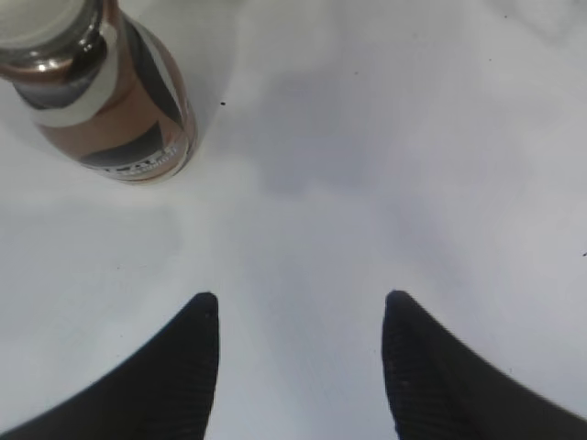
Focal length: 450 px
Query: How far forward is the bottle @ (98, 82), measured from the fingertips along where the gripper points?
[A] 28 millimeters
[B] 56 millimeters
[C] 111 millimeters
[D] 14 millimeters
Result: [A]
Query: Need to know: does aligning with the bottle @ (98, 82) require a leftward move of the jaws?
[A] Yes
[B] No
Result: [A]
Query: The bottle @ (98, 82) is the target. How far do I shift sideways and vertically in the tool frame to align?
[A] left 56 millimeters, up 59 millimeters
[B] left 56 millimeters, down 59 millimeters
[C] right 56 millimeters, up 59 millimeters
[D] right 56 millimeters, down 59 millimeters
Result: [A]
